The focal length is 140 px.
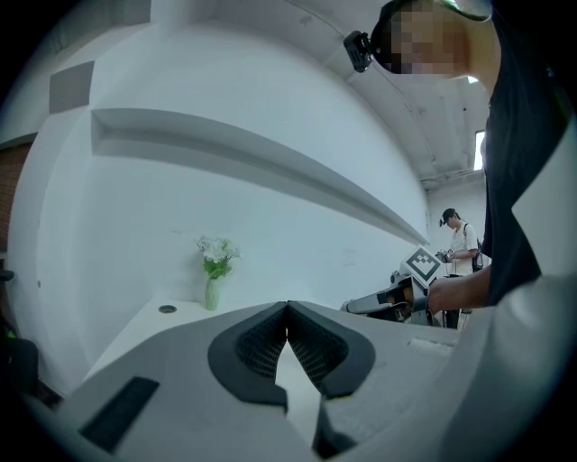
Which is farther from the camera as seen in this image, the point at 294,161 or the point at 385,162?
the point at 385,162

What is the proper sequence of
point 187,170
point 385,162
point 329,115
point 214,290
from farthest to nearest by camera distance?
point 385,162
point 329,115
point 187,170
point 214,290

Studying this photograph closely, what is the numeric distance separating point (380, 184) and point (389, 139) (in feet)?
4.199

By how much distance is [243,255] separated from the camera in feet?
2.028

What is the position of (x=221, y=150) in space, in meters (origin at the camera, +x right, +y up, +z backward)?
(-0.349, 0.415, -0.599)

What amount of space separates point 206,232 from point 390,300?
658mm

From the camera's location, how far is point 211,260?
0.404 metres

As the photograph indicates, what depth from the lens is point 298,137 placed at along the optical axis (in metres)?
0.635

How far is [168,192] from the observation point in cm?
47.1

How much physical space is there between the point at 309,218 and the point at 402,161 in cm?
229.3

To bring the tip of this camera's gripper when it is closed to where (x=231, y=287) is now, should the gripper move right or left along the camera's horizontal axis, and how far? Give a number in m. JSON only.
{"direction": "left", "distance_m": 0.276}

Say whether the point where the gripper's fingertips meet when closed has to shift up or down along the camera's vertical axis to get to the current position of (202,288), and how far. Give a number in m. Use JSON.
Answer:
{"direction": "down", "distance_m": 0.200}

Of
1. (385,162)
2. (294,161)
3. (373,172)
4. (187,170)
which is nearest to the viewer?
(187,170)

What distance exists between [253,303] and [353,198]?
3.517ft

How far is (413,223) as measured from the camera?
1648 millimetres

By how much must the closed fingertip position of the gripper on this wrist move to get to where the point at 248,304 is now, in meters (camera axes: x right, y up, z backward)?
(-0.200, -0.293, -0.469)

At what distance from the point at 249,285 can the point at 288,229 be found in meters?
0.357

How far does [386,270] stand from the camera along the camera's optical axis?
4.452 ft

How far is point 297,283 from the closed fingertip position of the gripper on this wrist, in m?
0.690

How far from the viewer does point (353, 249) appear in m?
1.035

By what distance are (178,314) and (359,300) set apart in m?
0.571

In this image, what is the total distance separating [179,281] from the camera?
469mm

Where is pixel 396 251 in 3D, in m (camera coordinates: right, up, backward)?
(1.422, -0.274, -1.531)

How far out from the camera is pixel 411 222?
1.583 meters

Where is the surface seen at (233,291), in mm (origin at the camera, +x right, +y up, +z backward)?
(-262, -285, -577)

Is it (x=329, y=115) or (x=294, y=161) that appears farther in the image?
(x=329, y=115)

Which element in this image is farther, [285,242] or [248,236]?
[285,242]
